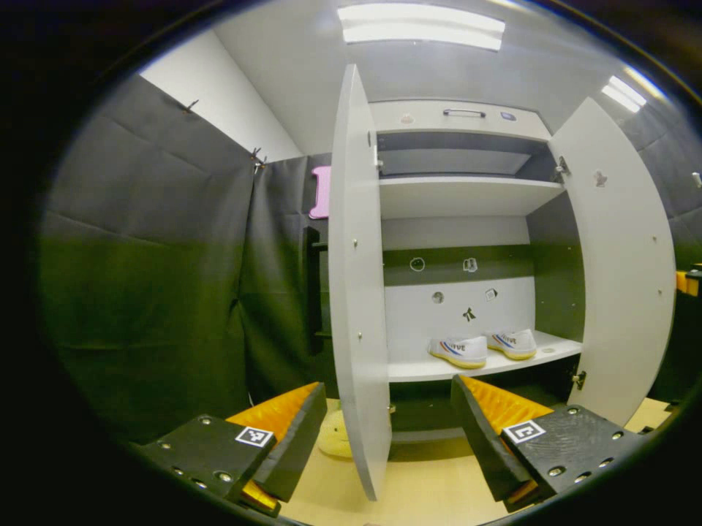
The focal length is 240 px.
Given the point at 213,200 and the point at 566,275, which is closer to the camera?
the point at 566,275

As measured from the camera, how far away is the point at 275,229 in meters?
1.140

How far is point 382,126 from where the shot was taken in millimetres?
506

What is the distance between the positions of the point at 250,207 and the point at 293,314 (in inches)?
27.51

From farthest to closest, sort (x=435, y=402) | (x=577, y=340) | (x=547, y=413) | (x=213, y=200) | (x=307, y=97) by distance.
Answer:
1. (x=307, y=97)
2. (x=213, y=200)
3. (x=435, y=402)
4. (x=577, y=340)
5. (x=547, y=413)

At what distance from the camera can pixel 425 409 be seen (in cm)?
50.7

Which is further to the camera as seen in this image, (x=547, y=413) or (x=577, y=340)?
(x=577, y=340)

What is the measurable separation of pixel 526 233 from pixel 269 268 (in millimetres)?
1116

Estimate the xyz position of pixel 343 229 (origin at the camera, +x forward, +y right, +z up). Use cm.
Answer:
(20.2, -0.7, 3.4)

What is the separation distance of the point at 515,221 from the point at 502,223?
0.058 meters

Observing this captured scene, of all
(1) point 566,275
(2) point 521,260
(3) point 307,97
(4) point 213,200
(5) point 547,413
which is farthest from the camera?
(3) point 307,97

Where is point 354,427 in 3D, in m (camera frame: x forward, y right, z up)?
(0.174, -0.005, -0.180)

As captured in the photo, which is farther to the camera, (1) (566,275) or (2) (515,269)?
(2) (515,269)

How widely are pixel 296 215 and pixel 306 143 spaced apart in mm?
2195

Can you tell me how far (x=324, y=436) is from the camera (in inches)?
19.06

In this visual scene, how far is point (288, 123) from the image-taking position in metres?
2.270

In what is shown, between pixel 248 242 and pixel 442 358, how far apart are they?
3.470ft

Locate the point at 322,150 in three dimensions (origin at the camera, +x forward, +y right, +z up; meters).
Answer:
(2.860, -0.438, 1.747)

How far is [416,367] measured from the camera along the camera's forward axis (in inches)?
18.51

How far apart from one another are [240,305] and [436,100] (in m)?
1.240

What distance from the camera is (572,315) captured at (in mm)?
394

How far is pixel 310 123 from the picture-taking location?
2.290 meters

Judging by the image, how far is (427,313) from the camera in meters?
0.706
